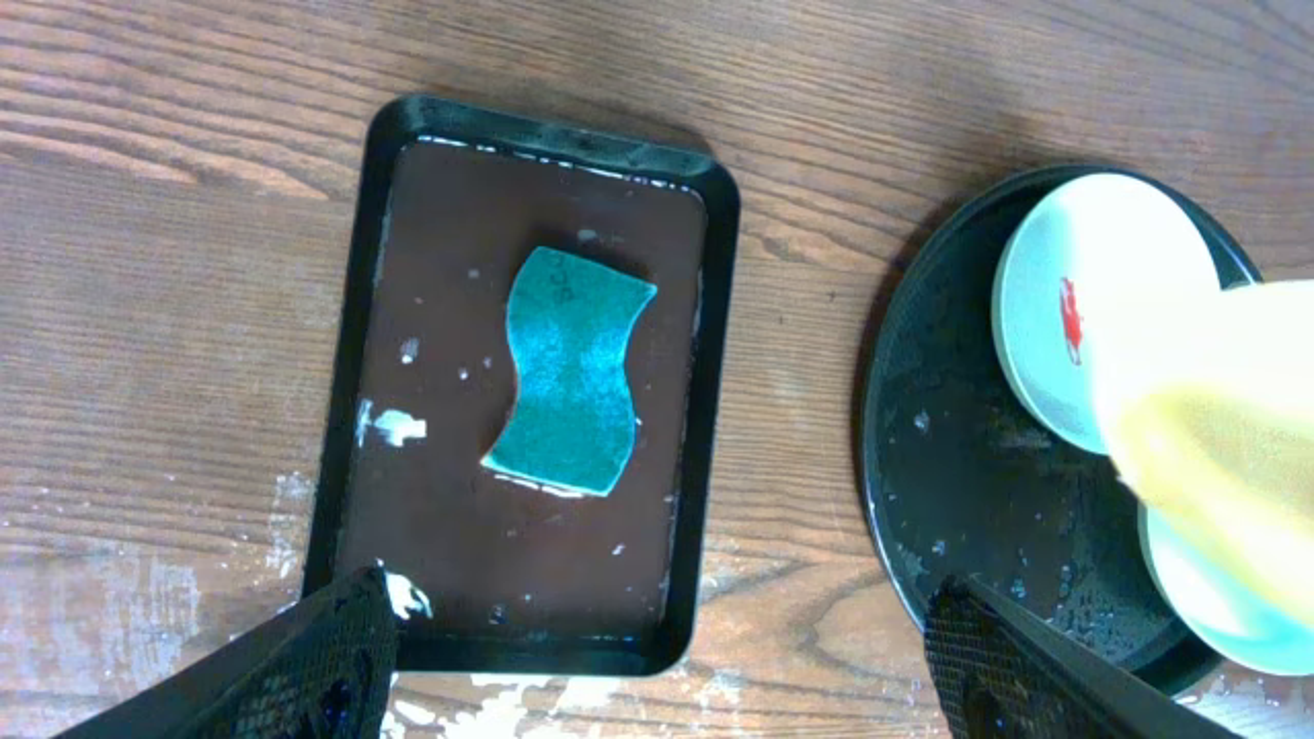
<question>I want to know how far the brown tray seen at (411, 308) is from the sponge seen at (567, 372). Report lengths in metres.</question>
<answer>0.088 metres.</answer>
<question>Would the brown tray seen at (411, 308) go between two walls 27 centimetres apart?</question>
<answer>Yes.</answer>
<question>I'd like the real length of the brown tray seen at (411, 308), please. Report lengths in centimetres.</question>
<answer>28.1 centimetres.</answer>
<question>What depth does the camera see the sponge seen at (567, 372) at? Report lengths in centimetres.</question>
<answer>34.5 centimetres.</answer>
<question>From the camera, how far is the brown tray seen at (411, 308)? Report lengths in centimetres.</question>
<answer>34.7 centimetres.</answer>
